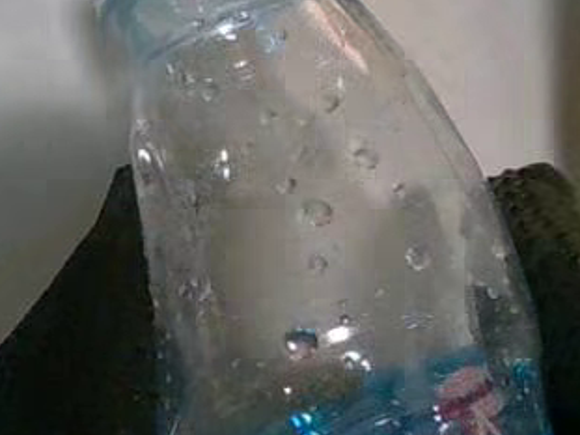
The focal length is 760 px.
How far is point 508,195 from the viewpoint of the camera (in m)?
0.086

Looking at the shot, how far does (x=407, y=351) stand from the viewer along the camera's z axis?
70 mm

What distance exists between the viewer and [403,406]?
0.224 ft

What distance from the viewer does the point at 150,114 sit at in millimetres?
83

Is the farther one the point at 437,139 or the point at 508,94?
the point at 508,94

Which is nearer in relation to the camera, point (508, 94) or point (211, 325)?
point (211, 325)

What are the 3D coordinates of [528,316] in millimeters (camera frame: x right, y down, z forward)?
(23, 10, 75)

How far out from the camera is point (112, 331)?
70 mm

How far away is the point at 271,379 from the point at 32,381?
21mm

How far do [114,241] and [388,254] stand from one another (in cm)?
2.8

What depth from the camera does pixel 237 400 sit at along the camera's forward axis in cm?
7.1

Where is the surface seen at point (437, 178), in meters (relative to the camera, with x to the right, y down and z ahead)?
(0.015, -0.004, 0.077)

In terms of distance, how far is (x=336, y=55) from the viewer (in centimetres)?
7.8

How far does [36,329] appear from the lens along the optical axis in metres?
0.071

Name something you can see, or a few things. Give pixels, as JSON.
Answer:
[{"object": "clear plastic bottle", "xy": [303, 316]}]
